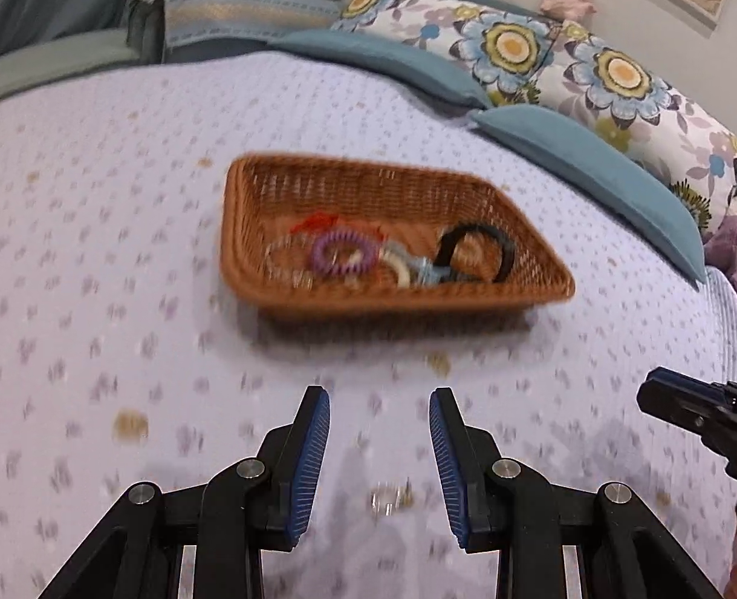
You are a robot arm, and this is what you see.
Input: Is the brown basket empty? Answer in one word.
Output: No
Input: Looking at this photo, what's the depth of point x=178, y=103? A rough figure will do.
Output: ~52 cm.
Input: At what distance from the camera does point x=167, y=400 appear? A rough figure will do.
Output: ~19 cm.
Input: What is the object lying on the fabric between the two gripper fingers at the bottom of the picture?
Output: It is a small, shiny item that looks like a ring or a hair clip.
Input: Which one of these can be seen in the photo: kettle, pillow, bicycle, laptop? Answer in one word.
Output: Pillow
